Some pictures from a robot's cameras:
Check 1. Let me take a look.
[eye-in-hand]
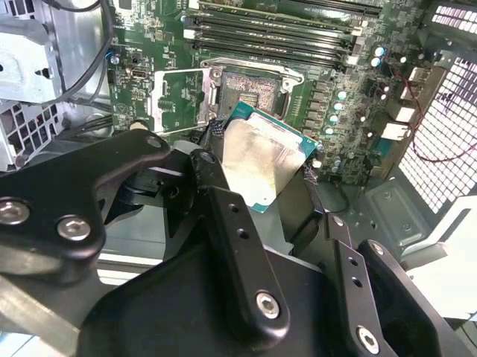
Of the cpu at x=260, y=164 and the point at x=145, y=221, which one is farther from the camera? the point at x=145, y=221
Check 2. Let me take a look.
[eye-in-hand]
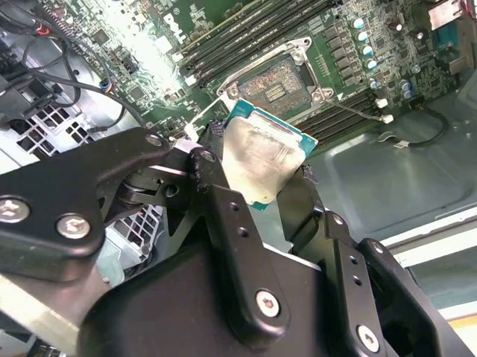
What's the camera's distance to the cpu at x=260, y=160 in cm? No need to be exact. approximately 15cm
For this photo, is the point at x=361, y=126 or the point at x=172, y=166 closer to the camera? the point at x=172, y=166
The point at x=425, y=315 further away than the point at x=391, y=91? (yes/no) no
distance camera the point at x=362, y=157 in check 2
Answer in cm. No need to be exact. approximately 31cm
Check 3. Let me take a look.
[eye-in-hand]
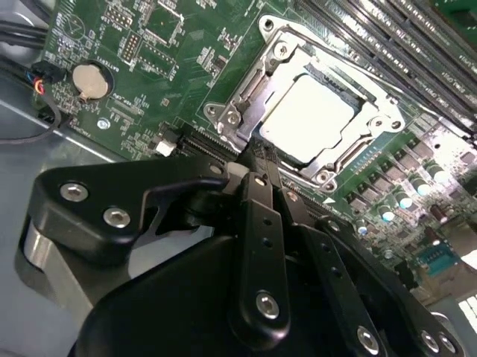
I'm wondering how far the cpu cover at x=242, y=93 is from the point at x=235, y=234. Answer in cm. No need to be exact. approximately 10cm
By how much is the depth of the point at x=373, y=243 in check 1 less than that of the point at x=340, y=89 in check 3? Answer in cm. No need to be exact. 5cm
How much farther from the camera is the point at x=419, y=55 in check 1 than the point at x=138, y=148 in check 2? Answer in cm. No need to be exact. 17cm
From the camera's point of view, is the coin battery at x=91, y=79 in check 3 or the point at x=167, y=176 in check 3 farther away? the coin battery at x=91, y=79 in check 3
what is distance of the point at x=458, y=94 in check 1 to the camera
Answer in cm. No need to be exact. approximately 24cm
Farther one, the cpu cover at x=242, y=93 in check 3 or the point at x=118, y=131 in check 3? the point at x=118, y=131 in check 3
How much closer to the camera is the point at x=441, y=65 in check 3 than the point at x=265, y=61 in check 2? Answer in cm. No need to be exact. 13cm
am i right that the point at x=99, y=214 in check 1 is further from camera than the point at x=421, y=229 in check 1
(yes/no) no
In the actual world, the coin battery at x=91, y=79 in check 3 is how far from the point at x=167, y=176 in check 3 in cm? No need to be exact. approximately 11cm
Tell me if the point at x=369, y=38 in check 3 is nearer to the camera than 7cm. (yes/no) no
